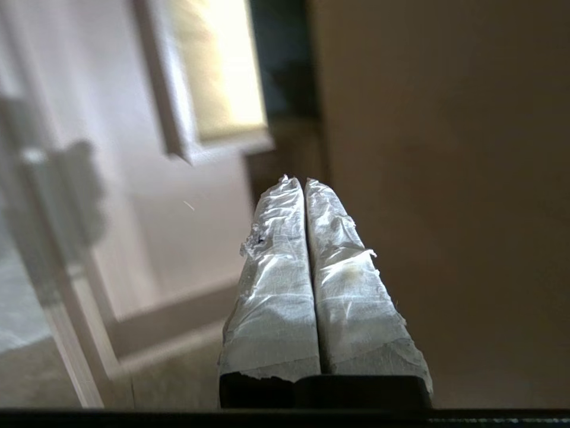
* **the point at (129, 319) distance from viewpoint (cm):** 62.6
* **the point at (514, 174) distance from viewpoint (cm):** 27.4
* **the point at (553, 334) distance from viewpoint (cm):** 28.2
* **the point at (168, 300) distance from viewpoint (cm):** 66.3
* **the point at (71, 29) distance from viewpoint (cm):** 51.0
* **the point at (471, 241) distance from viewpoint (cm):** 32.4
